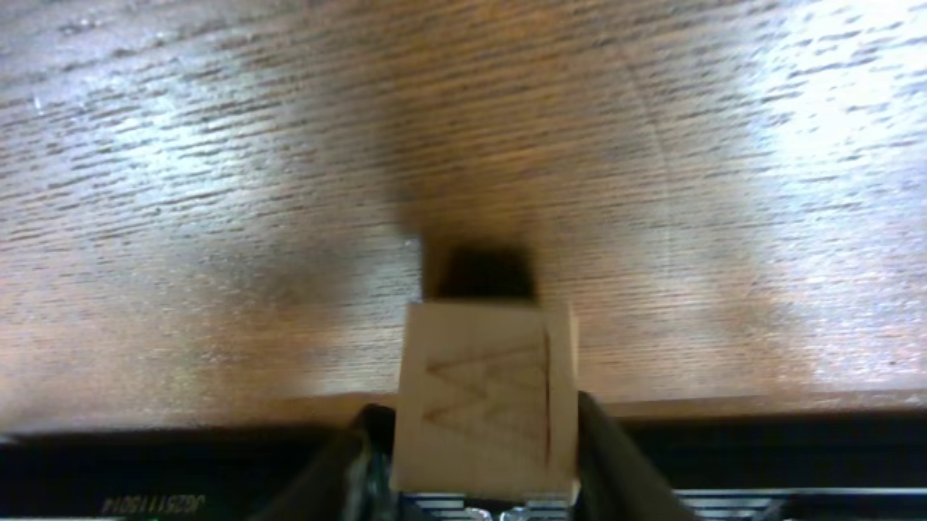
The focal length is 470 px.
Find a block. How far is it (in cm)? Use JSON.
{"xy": [484, 446], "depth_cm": 8.4}
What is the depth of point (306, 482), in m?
0.07
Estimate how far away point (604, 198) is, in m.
0.07
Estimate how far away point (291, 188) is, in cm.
7.7
